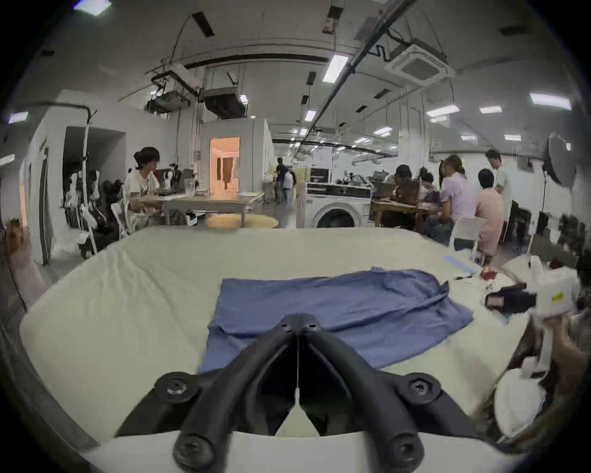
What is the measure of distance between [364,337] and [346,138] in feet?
30.226

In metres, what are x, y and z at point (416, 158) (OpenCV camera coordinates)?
(4.470, -2.915, 5.094)

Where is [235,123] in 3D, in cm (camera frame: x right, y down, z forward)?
(-208.8, -394.4, 500.1)

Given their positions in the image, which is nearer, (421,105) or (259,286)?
(259,286)

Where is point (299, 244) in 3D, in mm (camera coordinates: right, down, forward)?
(20, 35, 839)

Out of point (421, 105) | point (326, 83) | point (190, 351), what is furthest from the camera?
point (326, 83)

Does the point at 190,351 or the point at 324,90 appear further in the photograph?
the point at 324,90

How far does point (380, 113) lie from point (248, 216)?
25.897 ft

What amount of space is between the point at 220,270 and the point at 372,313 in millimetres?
470

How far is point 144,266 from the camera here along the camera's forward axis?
47.3cm

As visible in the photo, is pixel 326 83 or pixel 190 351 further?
pixel 326 83

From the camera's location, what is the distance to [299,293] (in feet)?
1.452

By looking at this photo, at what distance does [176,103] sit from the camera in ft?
11.099

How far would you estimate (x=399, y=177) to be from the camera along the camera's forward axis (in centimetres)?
195.3

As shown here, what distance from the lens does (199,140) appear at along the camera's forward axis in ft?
16.143

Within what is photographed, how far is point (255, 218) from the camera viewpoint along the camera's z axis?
1951 mm

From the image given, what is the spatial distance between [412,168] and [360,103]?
429.5 cm

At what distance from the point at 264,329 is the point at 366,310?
247 mm

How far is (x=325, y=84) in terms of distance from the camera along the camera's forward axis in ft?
18.009

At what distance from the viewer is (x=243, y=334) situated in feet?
0.994

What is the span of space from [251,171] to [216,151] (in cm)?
153.3

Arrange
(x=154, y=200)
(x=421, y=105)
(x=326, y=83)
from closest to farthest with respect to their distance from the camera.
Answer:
(x=154, y=200) < (x=421, y=105) < (x=326, y=83)

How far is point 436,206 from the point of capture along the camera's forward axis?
5.009ft
